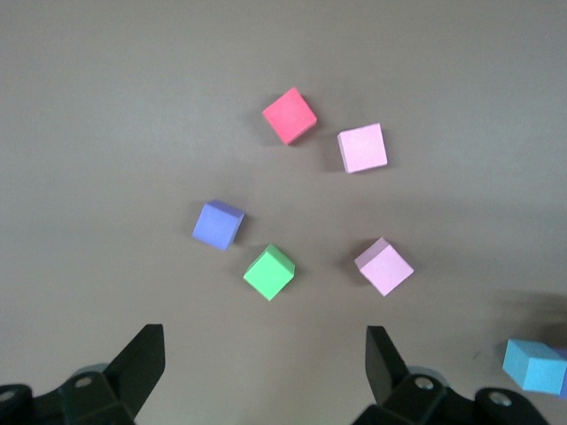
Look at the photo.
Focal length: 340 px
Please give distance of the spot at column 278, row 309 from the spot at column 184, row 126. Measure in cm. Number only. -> 36.9
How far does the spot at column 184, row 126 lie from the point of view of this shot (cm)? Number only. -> 59.3
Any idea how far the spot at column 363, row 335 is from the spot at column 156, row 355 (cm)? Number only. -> 55.2
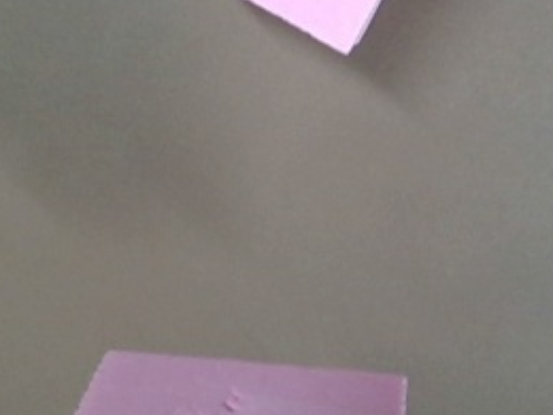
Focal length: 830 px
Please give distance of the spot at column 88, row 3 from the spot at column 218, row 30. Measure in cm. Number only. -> 5.0
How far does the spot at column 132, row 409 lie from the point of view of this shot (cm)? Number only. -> 15.6
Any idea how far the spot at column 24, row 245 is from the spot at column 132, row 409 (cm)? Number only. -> 20.0
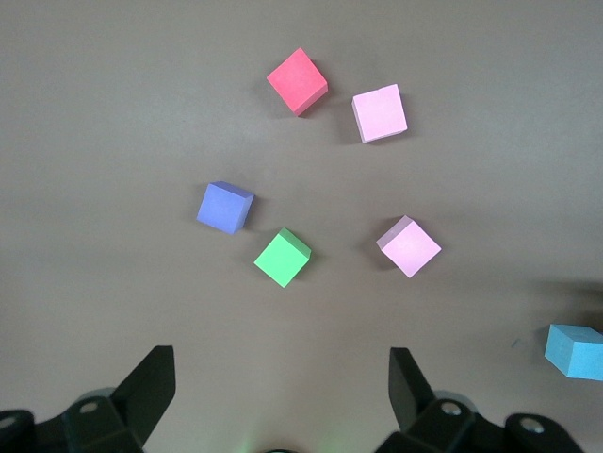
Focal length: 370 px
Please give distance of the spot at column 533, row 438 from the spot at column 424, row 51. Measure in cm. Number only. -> 55.7
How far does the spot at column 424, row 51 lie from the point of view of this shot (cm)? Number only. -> 53.4
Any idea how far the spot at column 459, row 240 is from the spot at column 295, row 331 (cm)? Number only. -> 31.2
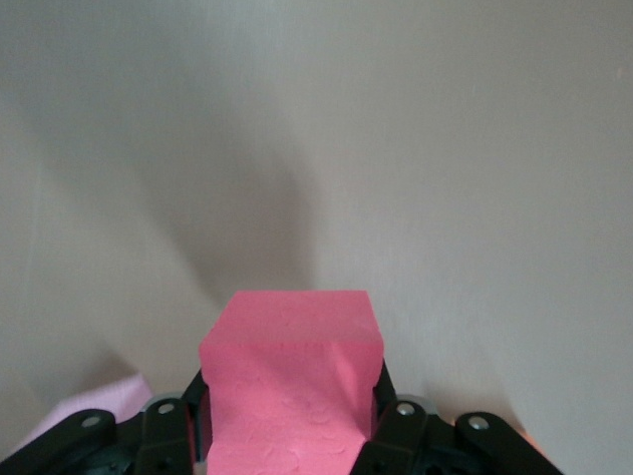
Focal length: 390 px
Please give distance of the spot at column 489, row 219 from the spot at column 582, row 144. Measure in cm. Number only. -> 7.6
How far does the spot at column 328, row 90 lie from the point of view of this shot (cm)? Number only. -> 23.3
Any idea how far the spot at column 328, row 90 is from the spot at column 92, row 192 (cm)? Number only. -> 15.6
